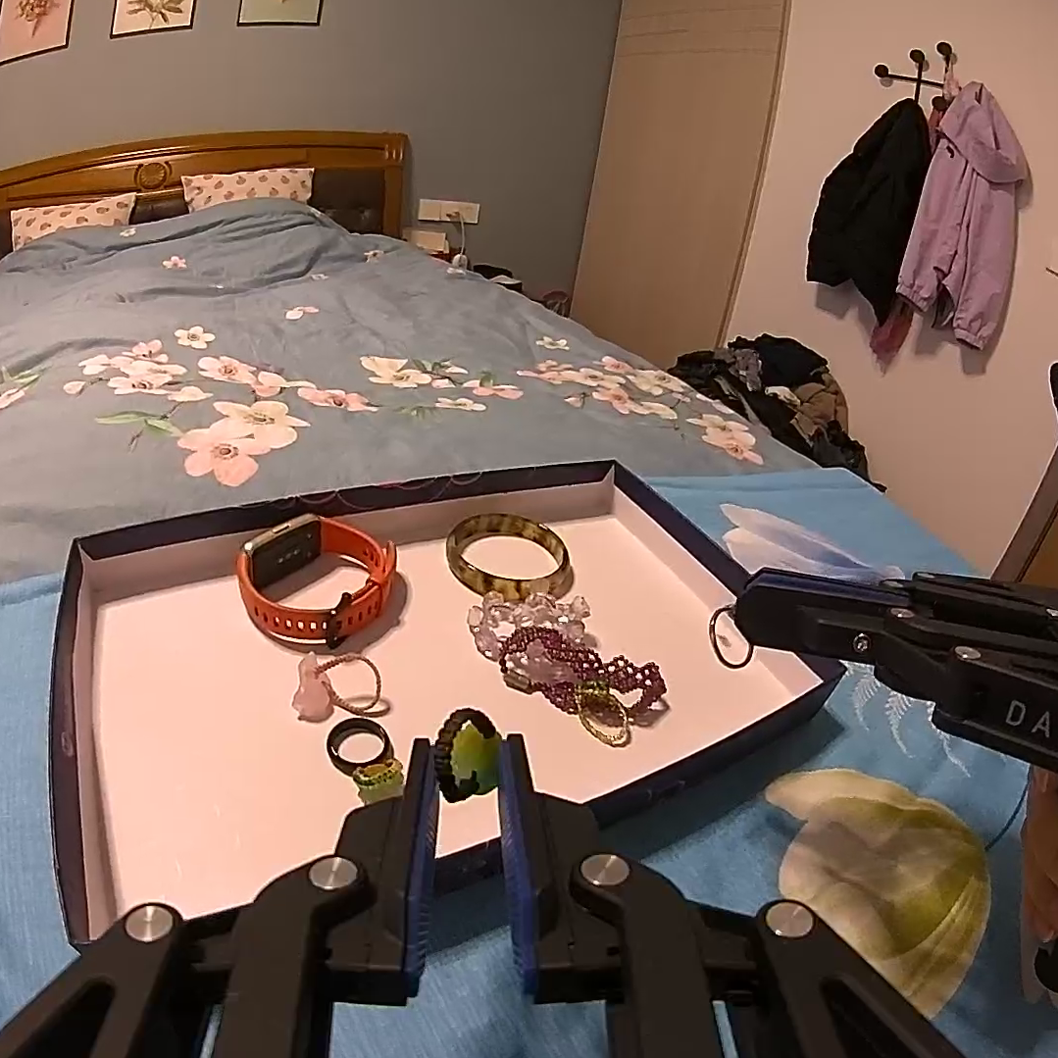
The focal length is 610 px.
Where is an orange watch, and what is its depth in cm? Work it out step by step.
Location: (291, 546)
Edge pixels: (237, 560), (387, 601)
Size in pixels = sqrt((387 - 237)^2 + (601 - 560)^2) = 156 px
Physical size: about 6.7 cm
Depth = focal length * physical size / size in pixels = 610 * 6.7 / 156 = 26.2 cm
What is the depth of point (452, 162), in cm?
188.5
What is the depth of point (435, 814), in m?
0.101
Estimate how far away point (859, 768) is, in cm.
22.2
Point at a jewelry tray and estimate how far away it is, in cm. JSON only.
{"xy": [188, 780], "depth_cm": 18.6}
